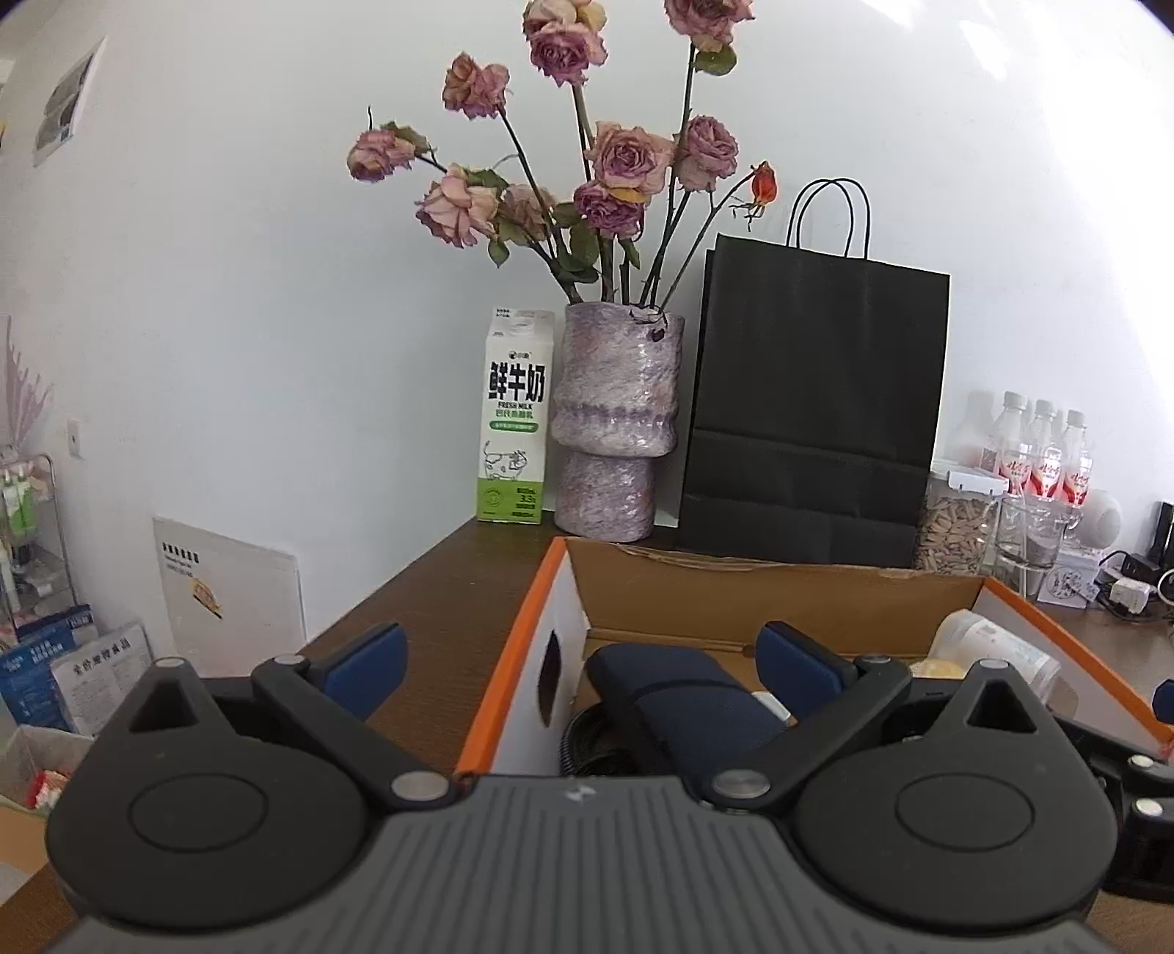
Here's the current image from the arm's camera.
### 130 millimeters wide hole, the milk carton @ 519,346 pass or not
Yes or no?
yes

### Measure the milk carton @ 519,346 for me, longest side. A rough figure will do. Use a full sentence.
End to end, the milk carton @ 519,346 spans about 233 millimeters.

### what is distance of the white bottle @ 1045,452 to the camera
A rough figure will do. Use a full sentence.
From the viewpoint of this photo, the white bottle @ 1045,452 is 508 millimeters away.

